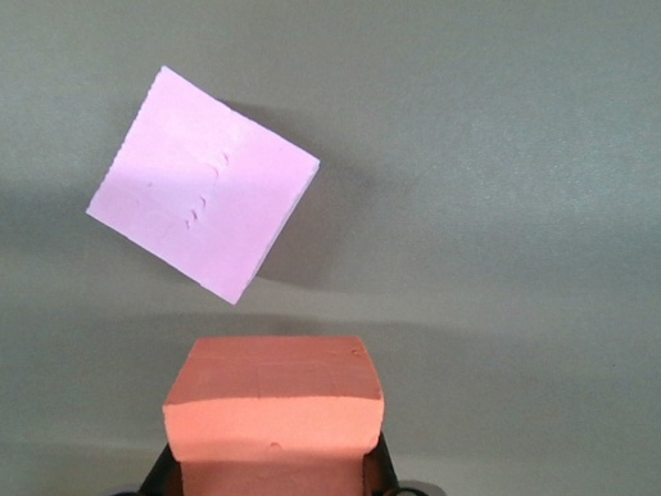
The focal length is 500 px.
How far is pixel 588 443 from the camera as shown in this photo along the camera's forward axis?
9.87 inches

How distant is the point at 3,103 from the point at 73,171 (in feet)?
0.15

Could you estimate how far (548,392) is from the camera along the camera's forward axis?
0.25 m

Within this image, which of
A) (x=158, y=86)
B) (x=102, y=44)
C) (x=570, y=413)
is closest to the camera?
(x=158, y=86)

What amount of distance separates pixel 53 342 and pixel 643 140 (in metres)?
0.30

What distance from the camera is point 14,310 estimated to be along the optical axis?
236mm

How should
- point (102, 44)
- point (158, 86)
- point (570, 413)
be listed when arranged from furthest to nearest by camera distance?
point (570, 413) > point (102, 44) > point (158, 86)

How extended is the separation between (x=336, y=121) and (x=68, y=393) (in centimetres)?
18.9

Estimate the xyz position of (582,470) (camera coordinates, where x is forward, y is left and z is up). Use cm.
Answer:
(25.2, -12.9, -11.4)

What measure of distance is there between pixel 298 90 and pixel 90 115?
9.7cm

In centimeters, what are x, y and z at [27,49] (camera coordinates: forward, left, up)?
(22.5, 13.9, 9.1)

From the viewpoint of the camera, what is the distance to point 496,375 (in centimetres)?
24.5

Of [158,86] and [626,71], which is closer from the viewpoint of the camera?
[158,86]

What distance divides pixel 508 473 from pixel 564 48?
0.678ft

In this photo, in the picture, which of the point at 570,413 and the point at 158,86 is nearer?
the point at 158,86

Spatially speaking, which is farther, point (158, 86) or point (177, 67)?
point (177, 67)

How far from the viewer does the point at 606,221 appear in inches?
9.43

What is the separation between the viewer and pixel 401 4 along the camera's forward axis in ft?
0.75

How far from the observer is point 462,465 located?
9.84 inches

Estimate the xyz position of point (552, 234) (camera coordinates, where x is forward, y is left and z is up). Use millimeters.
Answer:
(239, -105, 6)

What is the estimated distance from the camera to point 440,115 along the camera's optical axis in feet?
0.76

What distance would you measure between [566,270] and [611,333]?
0.04m

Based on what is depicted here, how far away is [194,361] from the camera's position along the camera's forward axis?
0.16 metres
